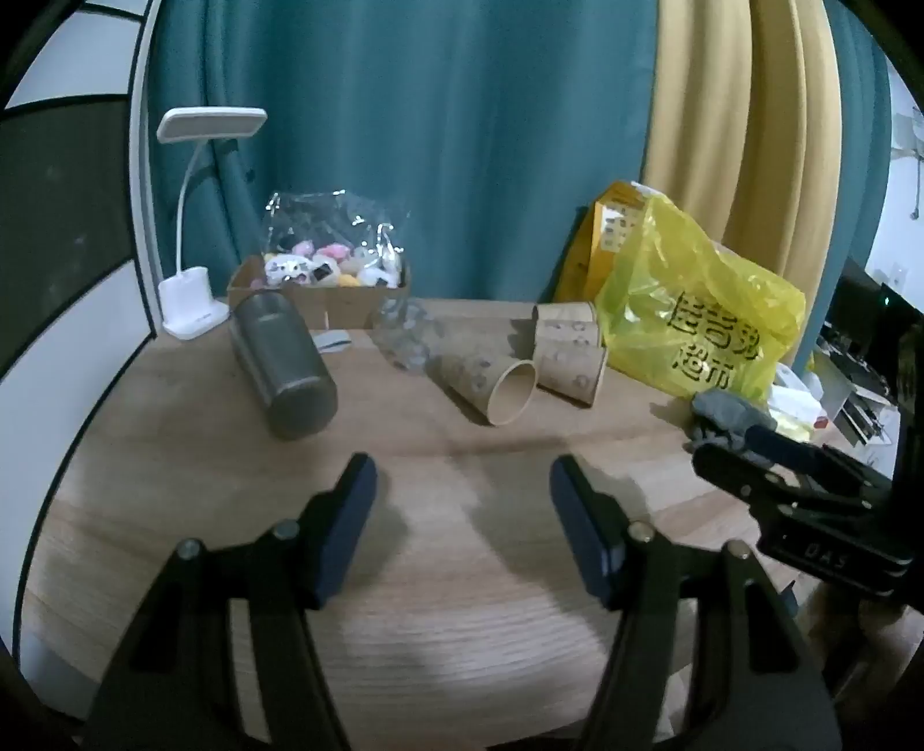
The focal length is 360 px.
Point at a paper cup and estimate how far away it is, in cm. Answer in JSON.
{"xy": [569, 368], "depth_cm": 37.2}
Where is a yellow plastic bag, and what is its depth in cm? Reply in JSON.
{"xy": [691, 316], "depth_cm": 41.7}
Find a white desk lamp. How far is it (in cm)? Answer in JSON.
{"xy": [190, 311], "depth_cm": 40.3}
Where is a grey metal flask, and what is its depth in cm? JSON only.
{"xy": [274, 345], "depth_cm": 28.3}
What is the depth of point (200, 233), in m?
0.39
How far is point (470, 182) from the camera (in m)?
0.50
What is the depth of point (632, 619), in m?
0.05
